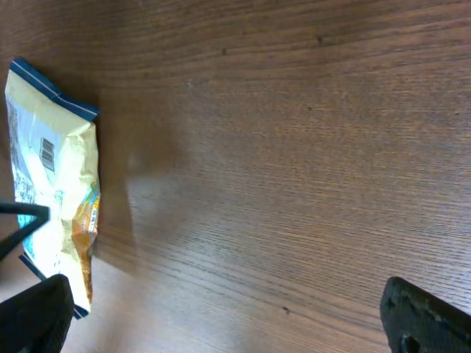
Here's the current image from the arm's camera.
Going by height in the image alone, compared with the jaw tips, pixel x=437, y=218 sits higher.
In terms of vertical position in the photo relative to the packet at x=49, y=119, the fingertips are further down.
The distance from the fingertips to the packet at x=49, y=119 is 248 millimetres.
